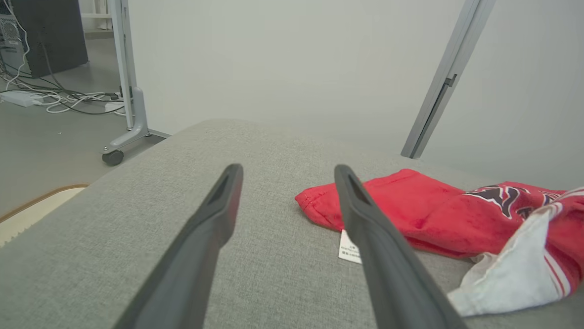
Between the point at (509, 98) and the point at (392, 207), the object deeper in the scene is the point at (509, 98).
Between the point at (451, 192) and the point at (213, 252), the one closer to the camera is the point at (213, 252).
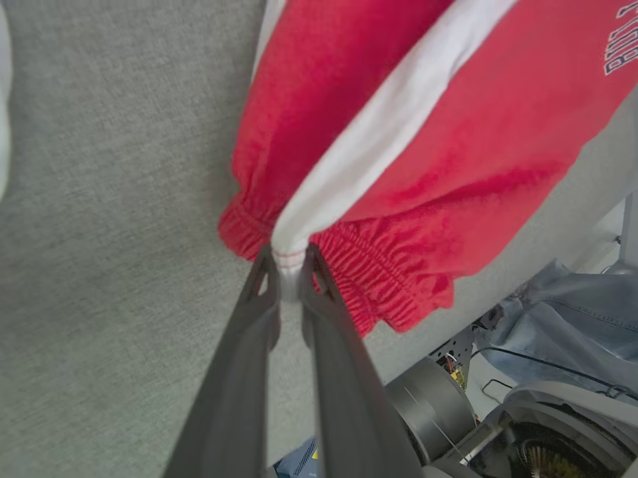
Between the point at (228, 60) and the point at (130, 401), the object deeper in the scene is the point at (130, 401).
